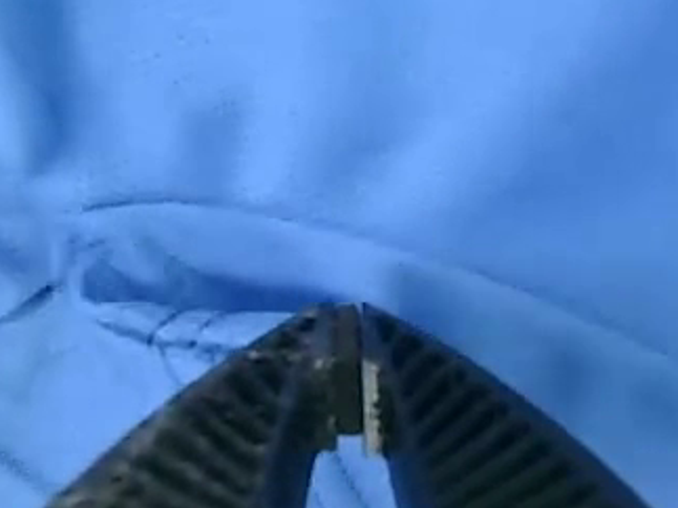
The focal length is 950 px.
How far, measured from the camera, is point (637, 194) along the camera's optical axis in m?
0.133

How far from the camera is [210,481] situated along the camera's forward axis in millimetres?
99

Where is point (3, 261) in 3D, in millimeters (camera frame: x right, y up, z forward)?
(-47, -1, 140)

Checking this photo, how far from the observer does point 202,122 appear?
13.1 cm

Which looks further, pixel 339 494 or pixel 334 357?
pixel 339 494

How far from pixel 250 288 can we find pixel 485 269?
0.034 meters

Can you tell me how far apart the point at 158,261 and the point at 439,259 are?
0.040 meters

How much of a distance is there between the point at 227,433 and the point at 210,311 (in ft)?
0.122

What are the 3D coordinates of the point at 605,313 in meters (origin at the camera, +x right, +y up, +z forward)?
(0.039, -0.009, 0.137)

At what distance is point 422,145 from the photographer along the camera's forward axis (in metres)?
0.130

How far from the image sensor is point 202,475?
0.328 feet

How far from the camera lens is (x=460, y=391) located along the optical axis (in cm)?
11.2

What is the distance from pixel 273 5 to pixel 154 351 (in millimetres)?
52

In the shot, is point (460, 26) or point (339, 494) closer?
point (460, 26)

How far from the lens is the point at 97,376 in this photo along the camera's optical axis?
14.5 cm

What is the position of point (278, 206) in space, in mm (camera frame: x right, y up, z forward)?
(-8, 7, 134)

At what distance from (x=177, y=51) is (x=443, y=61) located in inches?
1.41

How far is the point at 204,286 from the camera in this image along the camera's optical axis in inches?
5.49

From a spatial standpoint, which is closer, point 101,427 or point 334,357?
point 334,357

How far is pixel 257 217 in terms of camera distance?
135 millimetres

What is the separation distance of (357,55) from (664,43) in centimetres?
4.2
